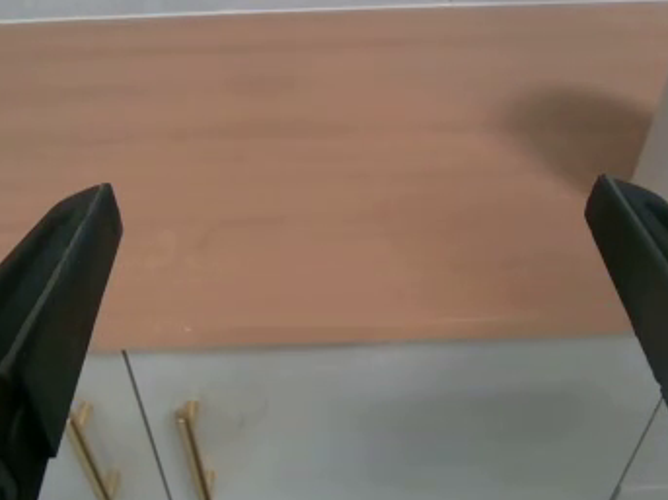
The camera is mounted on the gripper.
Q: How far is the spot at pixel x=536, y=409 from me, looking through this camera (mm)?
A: 502 millimeters
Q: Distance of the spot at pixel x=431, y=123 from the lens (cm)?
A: 61.9 centimeters
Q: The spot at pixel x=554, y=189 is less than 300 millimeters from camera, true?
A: no
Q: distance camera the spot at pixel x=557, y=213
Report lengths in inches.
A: 19.9 inches
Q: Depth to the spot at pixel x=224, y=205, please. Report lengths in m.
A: 0.513 meters
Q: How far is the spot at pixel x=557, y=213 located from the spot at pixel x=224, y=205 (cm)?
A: 26.5 centimeters
